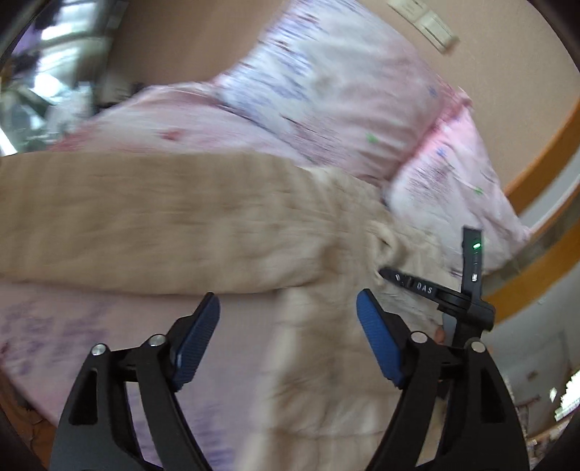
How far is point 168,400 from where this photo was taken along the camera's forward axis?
0.142ft

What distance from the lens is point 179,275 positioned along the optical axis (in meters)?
0.17

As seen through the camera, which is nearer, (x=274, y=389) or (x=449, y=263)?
(x=274, y=389)

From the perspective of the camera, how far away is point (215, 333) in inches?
6.55

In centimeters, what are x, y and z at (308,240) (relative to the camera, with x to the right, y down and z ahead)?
(2.2, 0.3, 24.1)

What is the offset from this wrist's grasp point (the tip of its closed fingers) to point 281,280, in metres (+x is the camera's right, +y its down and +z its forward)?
(-0.006, 0.005, 0.071)

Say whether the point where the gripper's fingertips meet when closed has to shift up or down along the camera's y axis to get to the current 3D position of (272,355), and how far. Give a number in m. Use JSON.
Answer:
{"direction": "down", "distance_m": 0.062}

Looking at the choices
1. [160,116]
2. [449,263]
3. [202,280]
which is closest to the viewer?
[202,280]

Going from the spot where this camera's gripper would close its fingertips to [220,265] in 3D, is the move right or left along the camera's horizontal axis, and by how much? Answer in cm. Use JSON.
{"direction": "left", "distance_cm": 6.1}

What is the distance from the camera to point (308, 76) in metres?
0.35

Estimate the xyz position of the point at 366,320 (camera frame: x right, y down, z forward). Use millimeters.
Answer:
(38, 40, 98)

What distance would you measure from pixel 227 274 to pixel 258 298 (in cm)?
3.7

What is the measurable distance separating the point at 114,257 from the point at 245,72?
1.383 ft

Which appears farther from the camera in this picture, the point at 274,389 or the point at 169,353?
the point at 274,389

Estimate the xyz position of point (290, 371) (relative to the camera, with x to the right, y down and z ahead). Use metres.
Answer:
(0.002, 0.106, 0.155)

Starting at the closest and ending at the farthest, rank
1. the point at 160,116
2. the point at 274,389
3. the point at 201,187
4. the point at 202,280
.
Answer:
1. the point at 274,389
2. the point at 202,280
3. the point at 201,187
4. the point at 160,116

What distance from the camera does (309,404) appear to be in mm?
145

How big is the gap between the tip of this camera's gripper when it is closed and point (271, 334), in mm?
78

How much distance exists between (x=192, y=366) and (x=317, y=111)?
0.43 meters

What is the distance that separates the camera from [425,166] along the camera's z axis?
447 mm

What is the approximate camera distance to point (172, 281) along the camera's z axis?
0.542ft

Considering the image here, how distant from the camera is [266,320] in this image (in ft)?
0.63

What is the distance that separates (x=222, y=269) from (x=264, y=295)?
4.8cm

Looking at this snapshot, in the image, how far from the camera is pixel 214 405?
0.422ft

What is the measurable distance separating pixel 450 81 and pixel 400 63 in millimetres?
200

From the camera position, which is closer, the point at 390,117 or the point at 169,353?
the point at 169,353

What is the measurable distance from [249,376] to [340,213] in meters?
0.26
